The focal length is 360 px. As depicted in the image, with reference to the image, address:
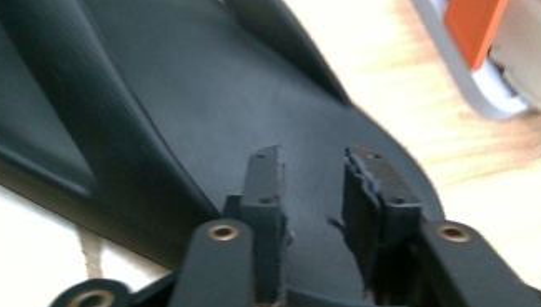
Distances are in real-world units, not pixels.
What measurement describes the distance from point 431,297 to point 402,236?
1.4 cm

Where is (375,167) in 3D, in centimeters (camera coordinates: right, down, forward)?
(2.7, 0.4, 9.4)

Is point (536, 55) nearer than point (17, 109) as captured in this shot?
No

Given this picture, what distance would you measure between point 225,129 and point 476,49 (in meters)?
0.155

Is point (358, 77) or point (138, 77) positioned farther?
point (358, 77)

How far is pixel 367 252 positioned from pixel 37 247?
0.360ft

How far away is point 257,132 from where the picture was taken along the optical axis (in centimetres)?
16.4

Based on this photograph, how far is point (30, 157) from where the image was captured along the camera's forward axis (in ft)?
0.325

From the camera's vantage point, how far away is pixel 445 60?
0.745 ft

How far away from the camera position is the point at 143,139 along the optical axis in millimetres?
85

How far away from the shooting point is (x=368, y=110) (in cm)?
19.3

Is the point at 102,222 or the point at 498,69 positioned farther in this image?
the point at 498,69

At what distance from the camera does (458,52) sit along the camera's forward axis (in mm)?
218

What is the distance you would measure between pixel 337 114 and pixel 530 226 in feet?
0.427

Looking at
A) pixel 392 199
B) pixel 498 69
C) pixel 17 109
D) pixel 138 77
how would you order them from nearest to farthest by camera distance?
pixel 392 199 → pixel 17 109 → pixel 138 77 → pixel 498 69

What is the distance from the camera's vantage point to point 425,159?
0.193 meters

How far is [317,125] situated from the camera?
176 mm

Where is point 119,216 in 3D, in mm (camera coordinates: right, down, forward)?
(-43, 18, 103)

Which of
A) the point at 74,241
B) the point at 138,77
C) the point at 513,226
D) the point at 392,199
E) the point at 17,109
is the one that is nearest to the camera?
the point at 392,199

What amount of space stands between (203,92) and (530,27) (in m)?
0.185

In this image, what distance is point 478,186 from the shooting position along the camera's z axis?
0.647 ft

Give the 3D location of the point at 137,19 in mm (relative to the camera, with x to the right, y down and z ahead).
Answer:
(-60, -61, 168)

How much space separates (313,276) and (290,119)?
7.6 cm
